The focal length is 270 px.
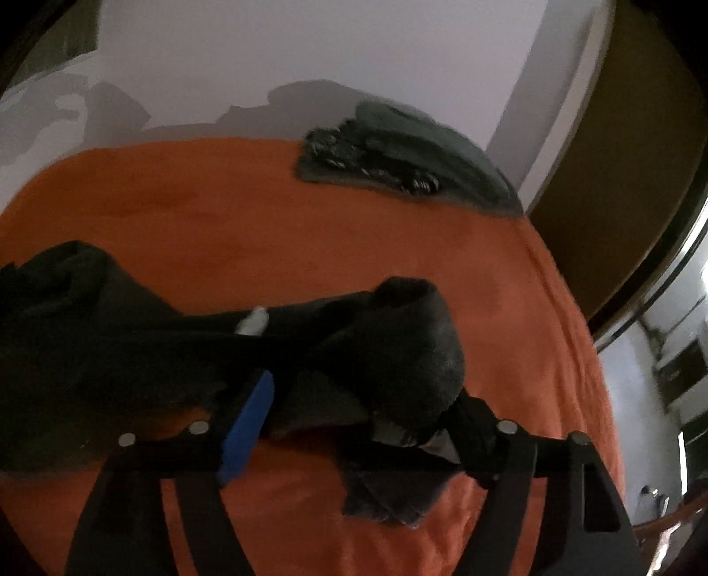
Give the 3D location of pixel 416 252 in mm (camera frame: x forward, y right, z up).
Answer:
(448, 106, 78)

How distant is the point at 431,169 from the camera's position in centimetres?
54.5

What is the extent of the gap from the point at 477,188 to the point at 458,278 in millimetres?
310

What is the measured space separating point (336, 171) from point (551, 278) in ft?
1.724

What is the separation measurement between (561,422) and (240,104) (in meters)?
1.167

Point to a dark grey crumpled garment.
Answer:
(398, 355)

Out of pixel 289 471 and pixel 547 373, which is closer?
pixel 289 471

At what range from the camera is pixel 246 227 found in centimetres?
41.1

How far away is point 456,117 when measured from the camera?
80.2 centimetres

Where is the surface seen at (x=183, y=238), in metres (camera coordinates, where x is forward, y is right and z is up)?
(0.371, -0.273, 0.097)

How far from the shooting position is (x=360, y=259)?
415mm

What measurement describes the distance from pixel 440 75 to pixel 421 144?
0.475 m

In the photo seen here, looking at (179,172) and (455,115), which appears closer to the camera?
(179,172)

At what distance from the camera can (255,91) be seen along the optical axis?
675mm

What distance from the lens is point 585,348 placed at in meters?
0.376

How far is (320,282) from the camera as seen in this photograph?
374 mm

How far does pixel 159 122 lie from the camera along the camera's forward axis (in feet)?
2.078
